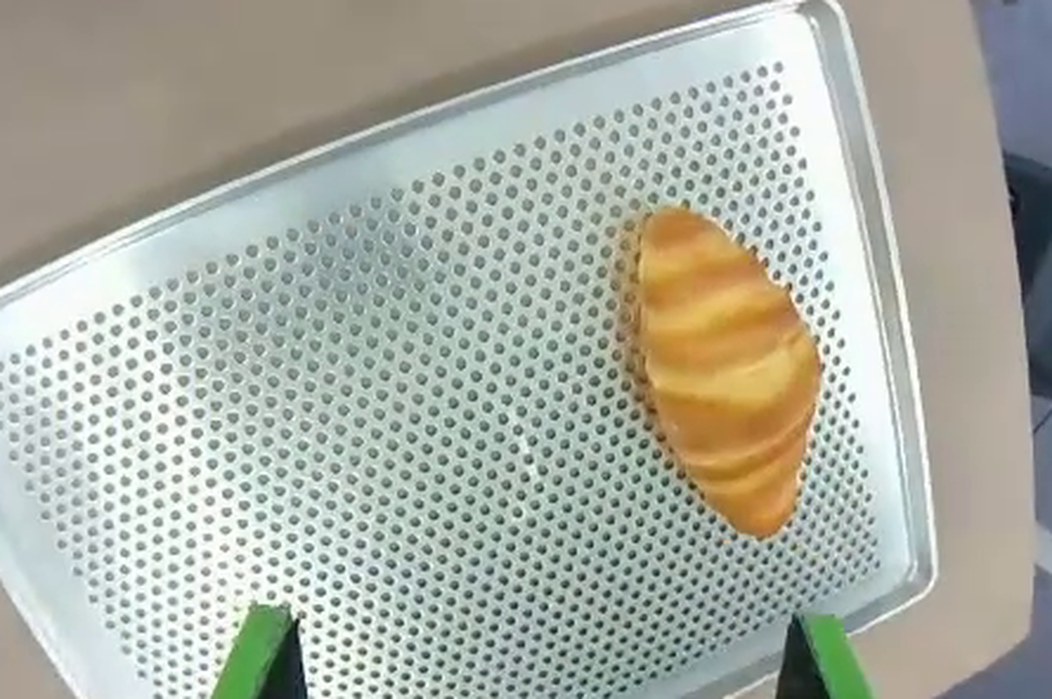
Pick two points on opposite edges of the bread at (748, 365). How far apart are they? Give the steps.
Physical size ≈ 6.7 cm
Edges: (648, 386), (817, 352)
Apparent size = √((817 - 648)² + (386 - 352)²) = 172 px
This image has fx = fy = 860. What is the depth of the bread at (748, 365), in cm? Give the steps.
Depth = focal length × physical size / apparent size = 860 × 6.7 / 172 = 33.5 cm
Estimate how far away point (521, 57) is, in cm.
30.2
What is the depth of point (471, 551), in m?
0.355
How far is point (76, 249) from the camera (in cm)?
27.9
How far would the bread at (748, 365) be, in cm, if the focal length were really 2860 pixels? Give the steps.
Depth = focal length × physical size / apparent size = 2860 × 6.7 / 172 = 111.4 cm
